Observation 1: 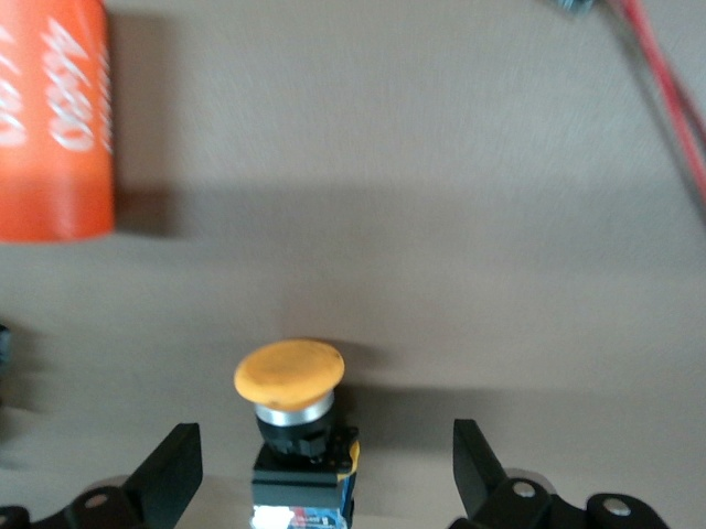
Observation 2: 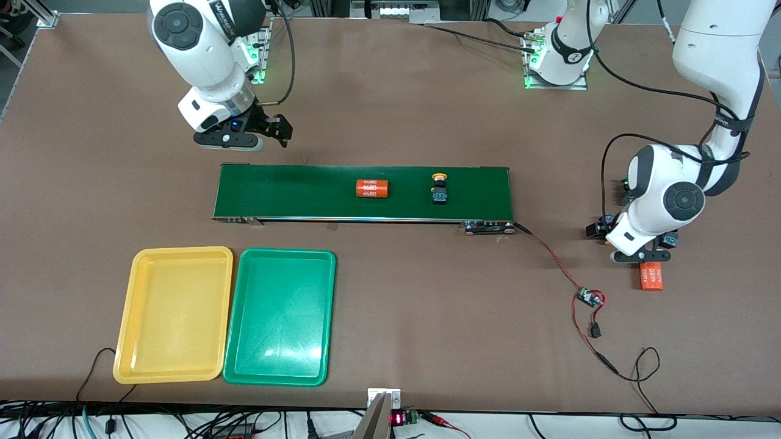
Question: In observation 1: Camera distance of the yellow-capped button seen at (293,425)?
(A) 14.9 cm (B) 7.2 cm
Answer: A

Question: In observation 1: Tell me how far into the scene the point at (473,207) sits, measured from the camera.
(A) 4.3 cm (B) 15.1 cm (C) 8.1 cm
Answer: B

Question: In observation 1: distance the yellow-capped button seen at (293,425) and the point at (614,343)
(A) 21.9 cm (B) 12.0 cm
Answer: B

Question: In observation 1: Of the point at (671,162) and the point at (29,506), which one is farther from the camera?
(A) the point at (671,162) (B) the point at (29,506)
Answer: B

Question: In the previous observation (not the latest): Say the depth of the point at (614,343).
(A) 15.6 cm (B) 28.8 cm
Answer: A

